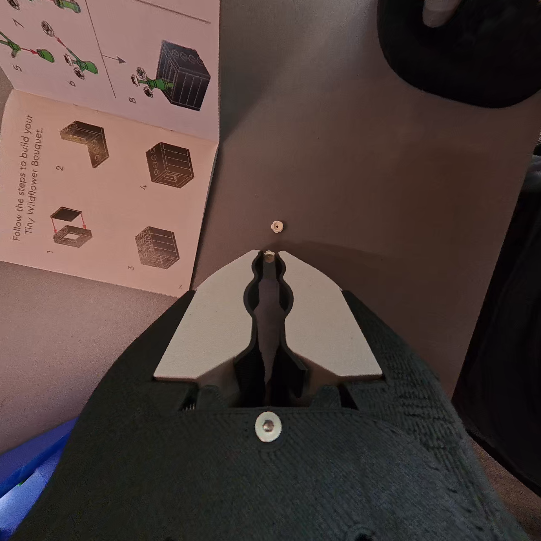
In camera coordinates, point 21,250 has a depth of 13.9 cm.
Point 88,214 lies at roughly 13.9 cm from the camera.
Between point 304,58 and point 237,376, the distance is 18.4 cm.
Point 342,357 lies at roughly 6.8 cm from the camera.
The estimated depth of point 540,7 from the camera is 13.0 cm.
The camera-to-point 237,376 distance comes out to 6.9 cm.
